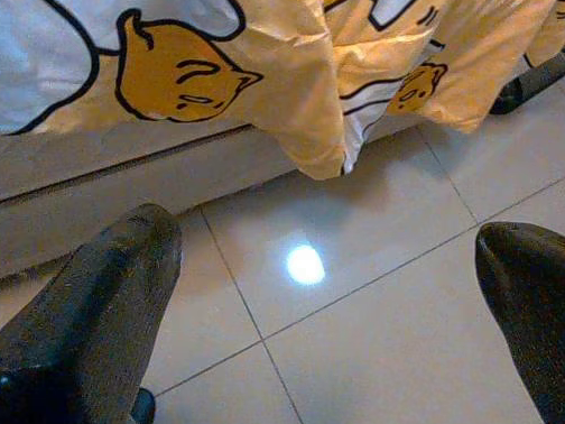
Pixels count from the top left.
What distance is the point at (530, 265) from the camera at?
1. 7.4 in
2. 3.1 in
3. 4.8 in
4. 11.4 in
2
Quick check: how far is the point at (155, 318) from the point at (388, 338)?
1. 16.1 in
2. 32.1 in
2
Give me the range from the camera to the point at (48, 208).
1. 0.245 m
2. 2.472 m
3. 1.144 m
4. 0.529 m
4
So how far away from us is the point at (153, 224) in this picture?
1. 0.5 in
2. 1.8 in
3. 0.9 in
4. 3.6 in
4
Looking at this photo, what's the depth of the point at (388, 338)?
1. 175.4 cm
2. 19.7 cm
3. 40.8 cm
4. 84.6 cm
4
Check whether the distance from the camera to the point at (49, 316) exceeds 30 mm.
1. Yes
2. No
1
